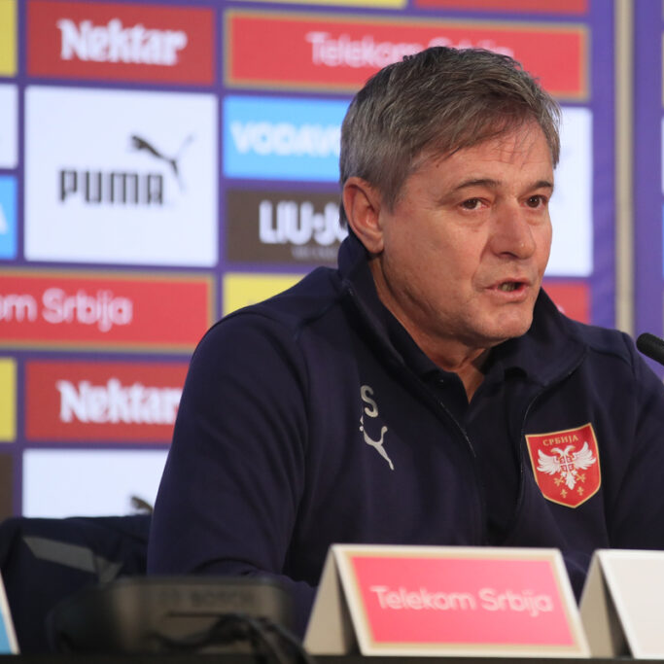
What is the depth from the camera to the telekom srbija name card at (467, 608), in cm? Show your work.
Opposite edges: (348, 602), (575, 602)
Physical span parallel to the image plane ≈ 17.0 cm
Apparent span = 575 − 348 = 227 px
Focal length ≈ 6600 px
Depth = focal length × physical span / apparent span = 6600 × 17.0 / 227 = 494.3 cm
